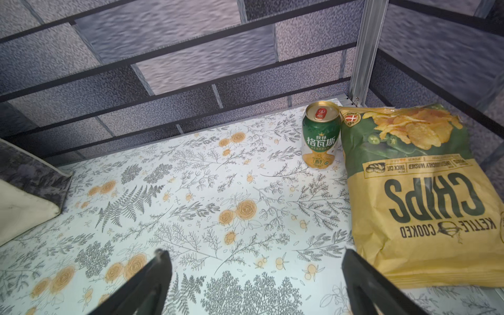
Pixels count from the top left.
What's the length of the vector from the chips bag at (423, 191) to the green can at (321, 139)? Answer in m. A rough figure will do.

Approximately 0.15 metres.

